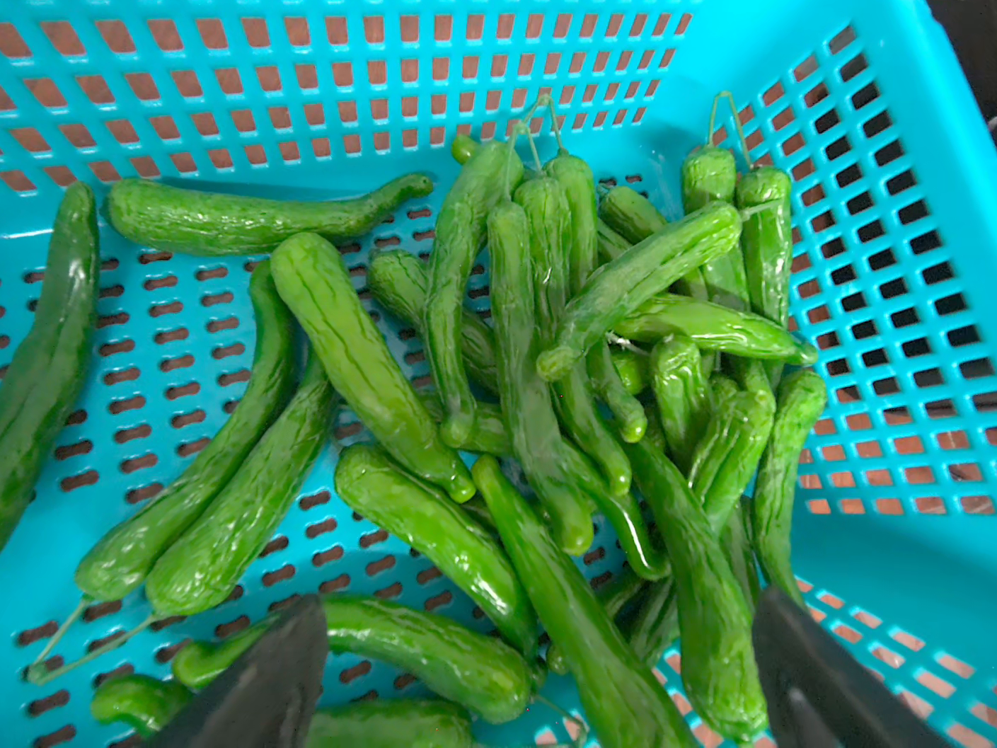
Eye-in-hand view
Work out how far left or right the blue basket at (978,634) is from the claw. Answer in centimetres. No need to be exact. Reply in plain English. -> Lining my fingers up with the blue basket at (978,634) takes a sideways move of 13 centimetres to the right.
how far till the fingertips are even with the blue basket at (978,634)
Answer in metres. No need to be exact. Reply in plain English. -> In the pointing direction, the distance still to close between the jaws and the blue basket at (978,634) is 0.03 metres.
